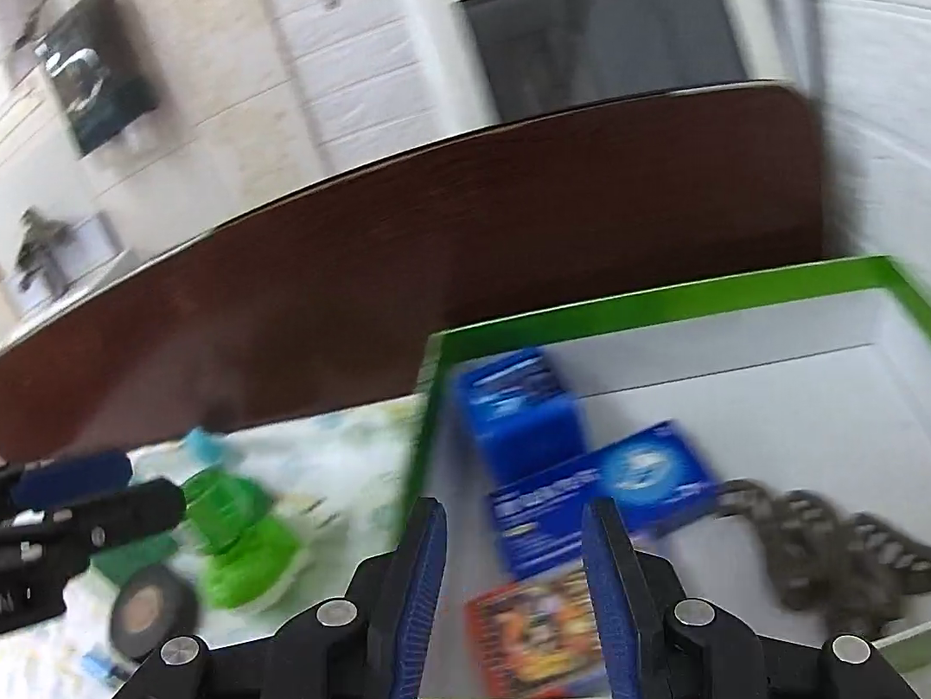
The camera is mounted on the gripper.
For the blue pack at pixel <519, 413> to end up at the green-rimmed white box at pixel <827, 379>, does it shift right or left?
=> Right.
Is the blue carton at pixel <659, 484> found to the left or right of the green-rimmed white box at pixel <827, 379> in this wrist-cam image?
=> Left.
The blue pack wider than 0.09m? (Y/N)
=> N.
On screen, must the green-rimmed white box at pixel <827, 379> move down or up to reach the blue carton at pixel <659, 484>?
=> Down.
